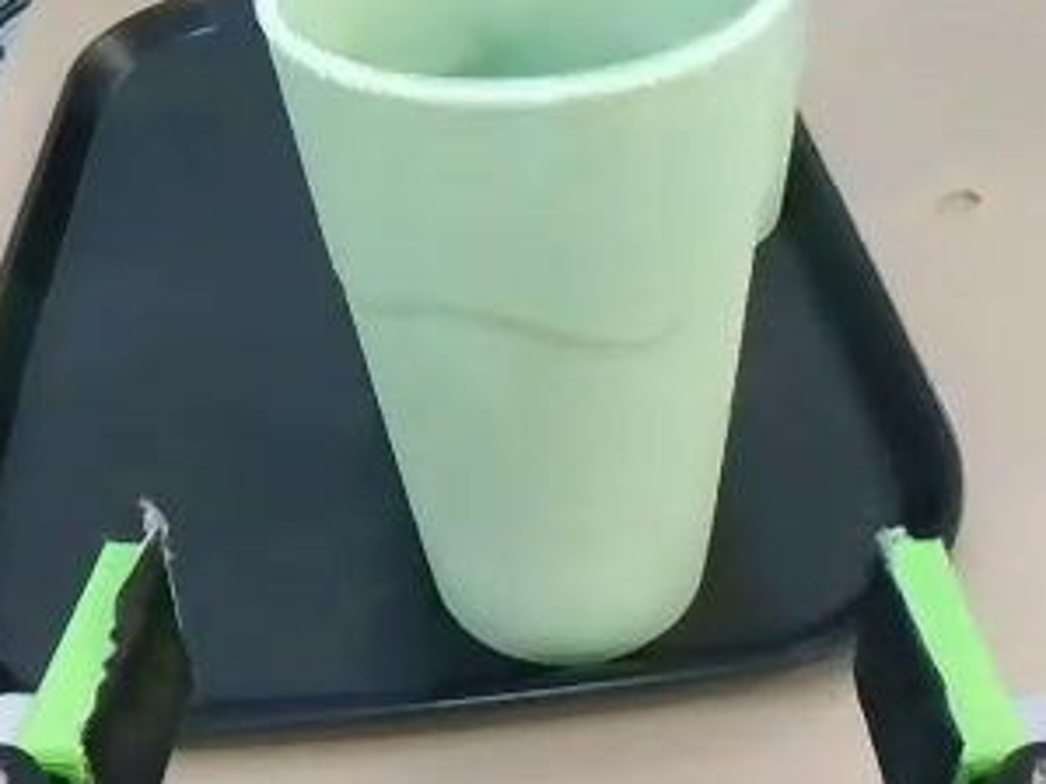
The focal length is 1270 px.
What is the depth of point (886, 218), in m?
0.393
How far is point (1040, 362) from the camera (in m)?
0.339
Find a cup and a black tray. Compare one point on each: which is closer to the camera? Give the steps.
Cup: pixel (589, 166), depth ~ 17.7 cm
Black tray: pixel (162, 358), depth ~ 36.1 cm
Compare the depths: 17.7 < 36.1
Closer: cup
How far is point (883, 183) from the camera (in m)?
0.408
